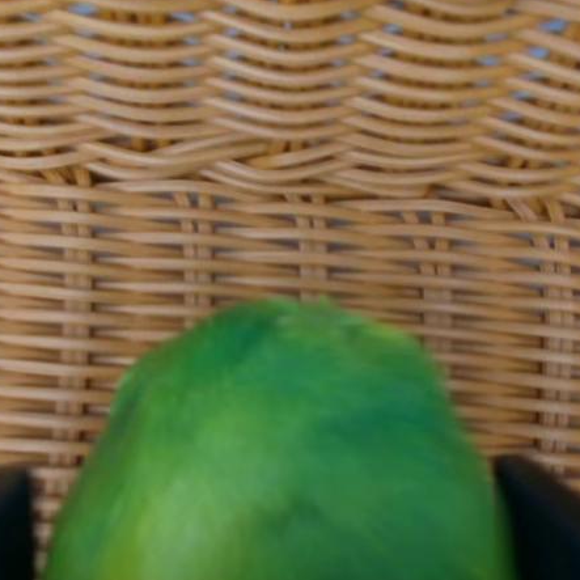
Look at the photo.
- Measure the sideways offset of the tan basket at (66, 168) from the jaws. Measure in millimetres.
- left: 42 mm
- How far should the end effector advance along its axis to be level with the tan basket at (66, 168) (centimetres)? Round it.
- approx. 8 cm
